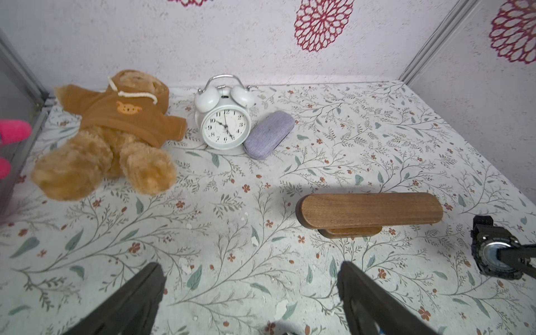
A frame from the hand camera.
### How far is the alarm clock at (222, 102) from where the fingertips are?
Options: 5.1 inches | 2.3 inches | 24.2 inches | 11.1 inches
11.1 inches

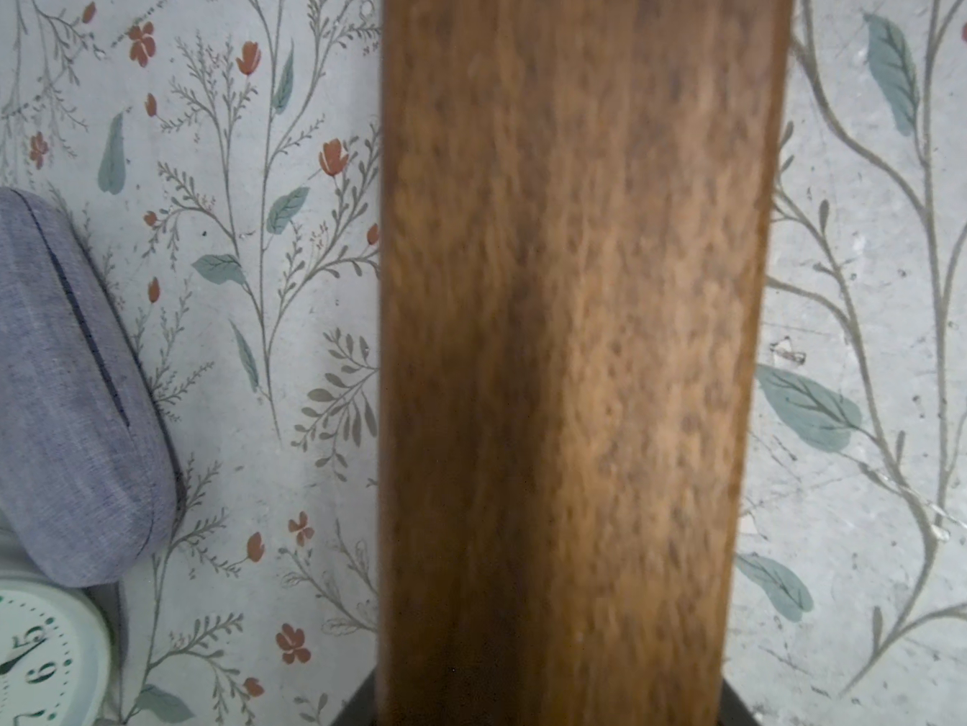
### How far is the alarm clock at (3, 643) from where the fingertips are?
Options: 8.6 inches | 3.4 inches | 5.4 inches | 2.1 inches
8.6 inches

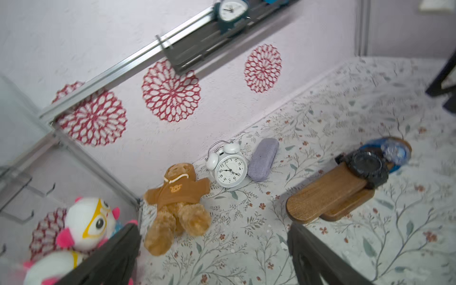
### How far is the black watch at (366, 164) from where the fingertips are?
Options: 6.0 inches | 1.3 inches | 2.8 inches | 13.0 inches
13.0 inches

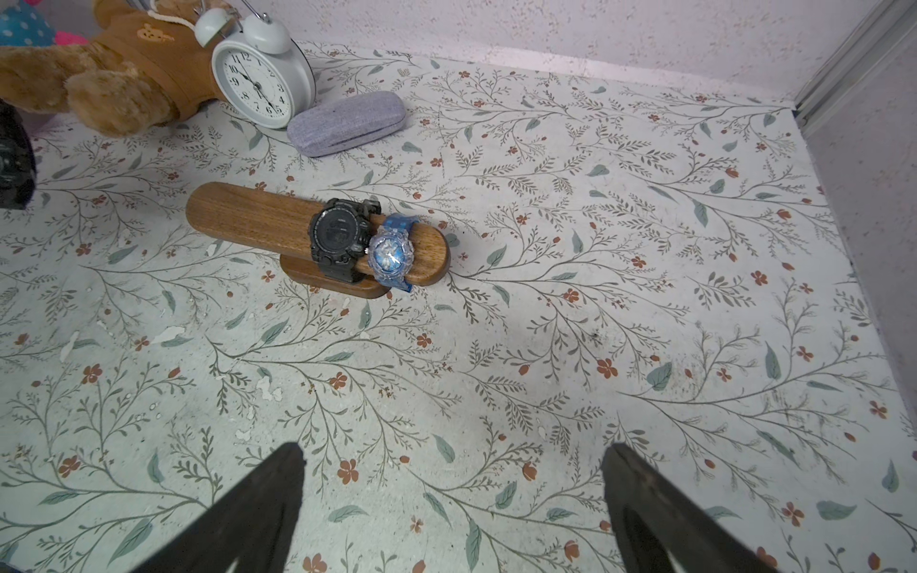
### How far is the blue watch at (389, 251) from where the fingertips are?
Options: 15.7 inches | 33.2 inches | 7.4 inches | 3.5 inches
7.4 inches

